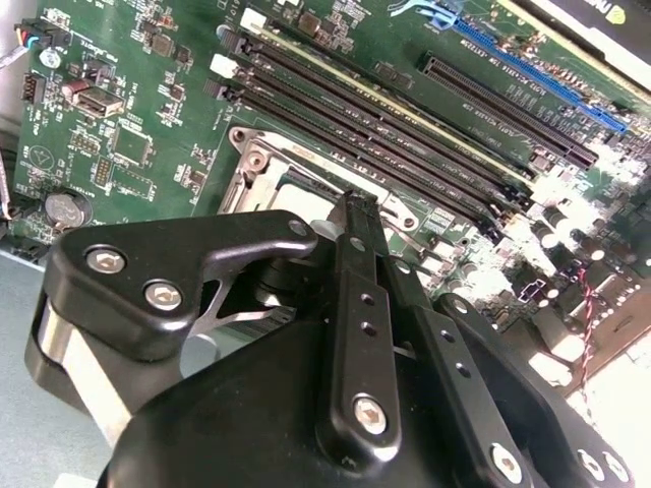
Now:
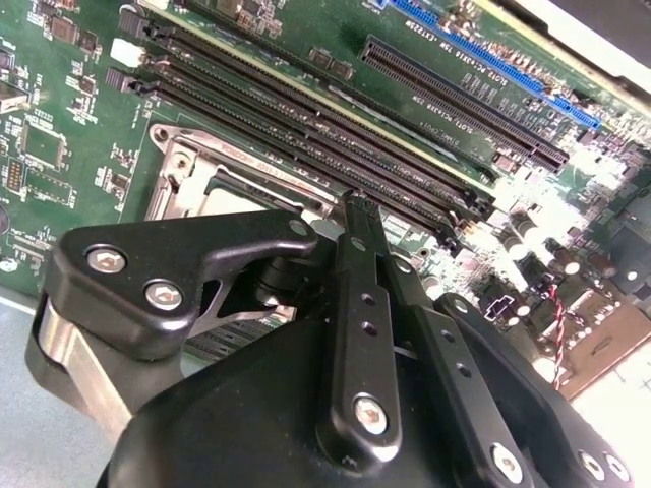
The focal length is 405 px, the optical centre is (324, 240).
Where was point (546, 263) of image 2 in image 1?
[573, 251]
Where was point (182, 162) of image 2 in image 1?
[257, 160]
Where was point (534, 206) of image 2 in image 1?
[565, 201]
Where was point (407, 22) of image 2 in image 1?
[462, 41]
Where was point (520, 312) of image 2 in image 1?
[550, 295]
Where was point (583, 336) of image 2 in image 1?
[606, 316]
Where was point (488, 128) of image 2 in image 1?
[530, 132]
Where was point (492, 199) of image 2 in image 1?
[530, 194]
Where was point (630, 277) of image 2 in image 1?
[648, 263]
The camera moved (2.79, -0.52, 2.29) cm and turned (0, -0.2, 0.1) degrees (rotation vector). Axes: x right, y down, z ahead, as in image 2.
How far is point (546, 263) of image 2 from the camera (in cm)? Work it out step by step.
Match in image 1: (573, 251)
Lens distortion: small
Corrected for the turn = (573, 251) rotated by (0, 0.2, -0.1) degrees = (575, 251)
Parallax in x = 575 - 546 = 29 px
Pixels from centre = 575 - 324 = 251 px
Depth = (focal length * move right - pixels from centre * move ahead) / parallax = (405 * 2.79 - 251 * 2.29) / 29 = (1129.95 - 574.79) / 29 = 555.16 / 29 = 19.1 cm
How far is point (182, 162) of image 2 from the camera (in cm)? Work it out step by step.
Match in image 1: (257, 160)
Lens distortion: small
Corrected for the turn = (257, 160) rotated by (0, 0.2, -0.1) degrees = (258, 160)
Parallax in x = 258 - 182 = 76 px
Pixels from centre = 258 - 324 = -66 px
Depth = (focal length * move right - pixels from centre * move ahead) / parallax = (405 * 2.79 - (-66) * 2.29) / 76 = (1129.95 - (-151.14)) / 76 = 1281.09 / 76 = 16.9 cm
